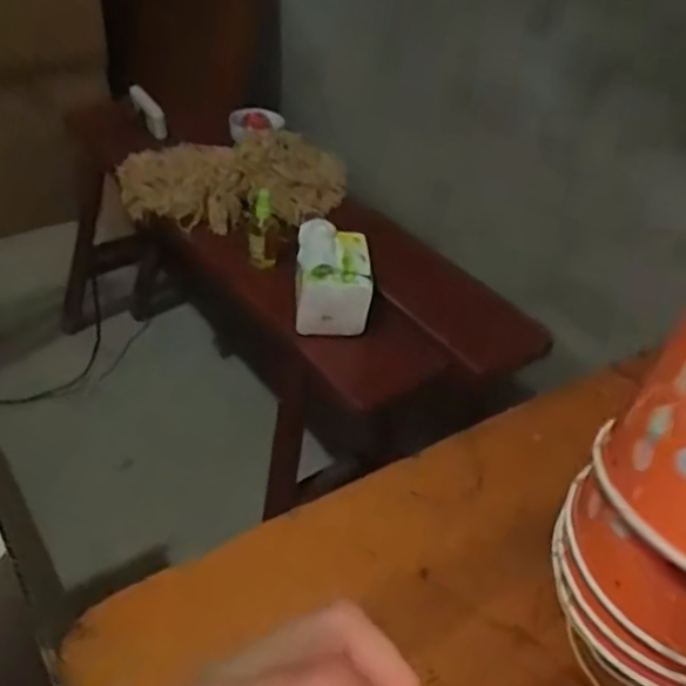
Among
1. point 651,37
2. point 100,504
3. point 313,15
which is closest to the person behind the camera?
point 651,37

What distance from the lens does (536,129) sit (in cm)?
110.8

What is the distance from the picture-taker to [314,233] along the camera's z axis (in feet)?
3.135

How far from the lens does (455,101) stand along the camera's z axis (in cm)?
111.1

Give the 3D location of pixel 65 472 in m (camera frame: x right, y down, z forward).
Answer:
(-0.531, 0.248, 1.362)

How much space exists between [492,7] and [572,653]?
3.022 ft

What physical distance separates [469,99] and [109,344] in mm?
901

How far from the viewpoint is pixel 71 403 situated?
144.0cm

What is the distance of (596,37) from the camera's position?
40.75 inches

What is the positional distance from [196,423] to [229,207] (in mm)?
799

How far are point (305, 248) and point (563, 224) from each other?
1.481 feet

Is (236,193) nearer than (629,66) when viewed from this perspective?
No

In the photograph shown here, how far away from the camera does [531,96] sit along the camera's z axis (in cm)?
109.3

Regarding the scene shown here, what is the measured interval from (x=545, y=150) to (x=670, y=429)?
841 millimetres

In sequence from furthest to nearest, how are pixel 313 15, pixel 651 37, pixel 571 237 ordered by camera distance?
pixel 313 15 → pixel 571 237 → pixel 651 37

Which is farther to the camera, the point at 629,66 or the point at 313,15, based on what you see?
the point at 313,15

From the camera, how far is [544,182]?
3.721ft

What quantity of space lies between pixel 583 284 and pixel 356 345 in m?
0.420

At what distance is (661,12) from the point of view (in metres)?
0.991

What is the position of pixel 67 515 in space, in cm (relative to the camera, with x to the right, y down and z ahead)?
(-51.4, 32.1, 132.9)

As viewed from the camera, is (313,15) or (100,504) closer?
(100,504)

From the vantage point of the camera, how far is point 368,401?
102.4cm

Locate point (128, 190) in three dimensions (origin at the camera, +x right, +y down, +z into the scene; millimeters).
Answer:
(-350, -249, 1165)
